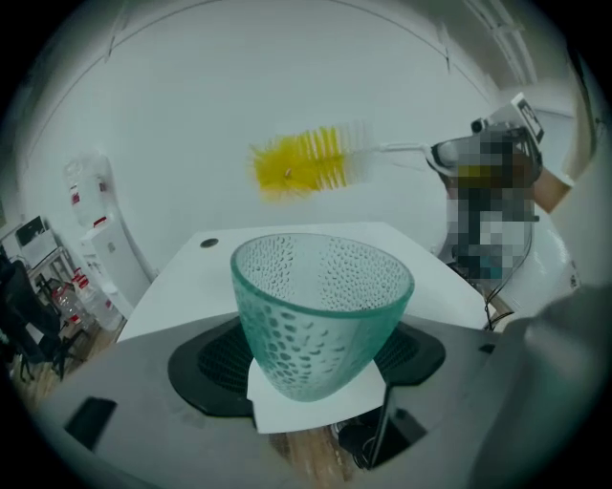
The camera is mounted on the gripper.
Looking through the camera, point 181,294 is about 0.260 m away.
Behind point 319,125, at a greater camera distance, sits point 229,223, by 0.149 m.
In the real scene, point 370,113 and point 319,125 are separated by 0.308 m, point to point.
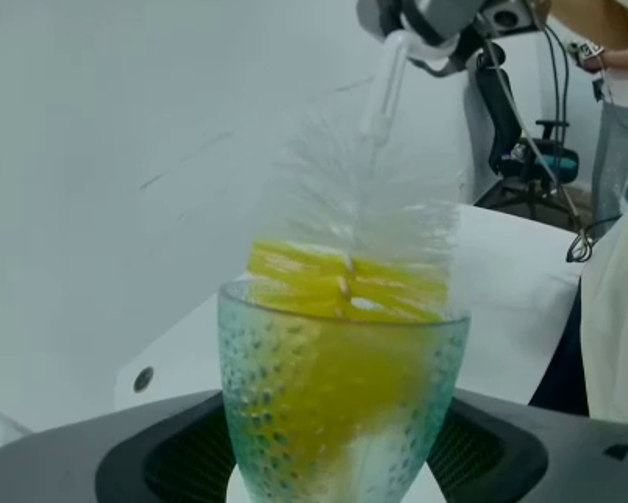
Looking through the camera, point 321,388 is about 0.044 m away.
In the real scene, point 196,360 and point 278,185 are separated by 0.590 m, point to point.
